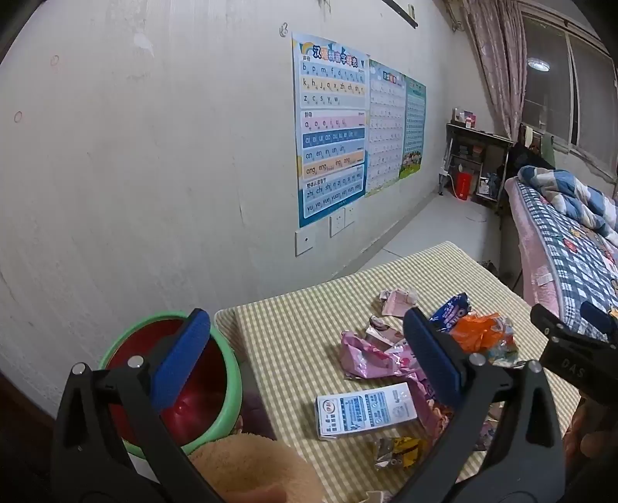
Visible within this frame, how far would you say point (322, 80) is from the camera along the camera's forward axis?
58.1 cm

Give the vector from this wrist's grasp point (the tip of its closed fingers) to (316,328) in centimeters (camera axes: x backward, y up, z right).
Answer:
(-23.0, -10.0, 1.6)

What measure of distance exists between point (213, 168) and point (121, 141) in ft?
0.705

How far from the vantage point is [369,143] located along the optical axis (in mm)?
876

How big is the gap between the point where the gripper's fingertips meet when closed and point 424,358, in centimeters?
7.0

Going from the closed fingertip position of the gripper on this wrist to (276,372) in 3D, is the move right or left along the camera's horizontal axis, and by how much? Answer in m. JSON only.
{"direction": "left", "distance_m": 0.042}

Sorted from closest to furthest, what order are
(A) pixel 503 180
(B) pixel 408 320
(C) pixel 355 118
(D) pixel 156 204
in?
(B) pixel 408 320 < (D) pixel 156 204 < (C) pixel 355 118 < (A) pixel 503 180

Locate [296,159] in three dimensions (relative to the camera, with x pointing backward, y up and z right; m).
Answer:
(-0.634, 0.231, -0.031)

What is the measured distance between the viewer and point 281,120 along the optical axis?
544 millimetres

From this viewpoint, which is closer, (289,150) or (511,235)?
(289,150)

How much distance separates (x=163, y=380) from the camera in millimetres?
67

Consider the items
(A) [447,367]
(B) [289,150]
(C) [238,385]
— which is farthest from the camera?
(B) [289,150]

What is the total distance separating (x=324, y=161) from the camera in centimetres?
72.1

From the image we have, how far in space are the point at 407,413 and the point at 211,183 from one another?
53.2 centimetres

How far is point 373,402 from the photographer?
222mm

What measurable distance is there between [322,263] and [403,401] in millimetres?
723

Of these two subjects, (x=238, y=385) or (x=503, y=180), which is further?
(x=503, y=180)

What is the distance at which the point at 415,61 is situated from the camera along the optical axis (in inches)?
37.61

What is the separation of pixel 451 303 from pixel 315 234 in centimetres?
55.0

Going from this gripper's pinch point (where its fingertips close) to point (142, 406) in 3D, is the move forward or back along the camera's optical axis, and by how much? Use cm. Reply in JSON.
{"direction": "back", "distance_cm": 8.4}

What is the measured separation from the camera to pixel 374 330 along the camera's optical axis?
32.1 centimetres

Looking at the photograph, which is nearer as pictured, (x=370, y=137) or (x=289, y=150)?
(x=289, y=150)

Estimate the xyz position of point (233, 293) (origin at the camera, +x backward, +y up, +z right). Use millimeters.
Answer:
(-639, -139, -206)

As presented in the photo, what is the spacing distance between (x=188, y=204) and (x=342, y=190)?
0.563m

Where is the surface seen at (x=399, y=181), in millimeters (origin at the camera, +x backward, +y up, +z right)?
(-1249, 350, 524)

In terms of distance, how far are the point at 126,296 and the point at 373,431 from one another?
0.517 metres

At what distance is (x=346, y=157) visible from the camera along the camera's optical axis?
798 mm
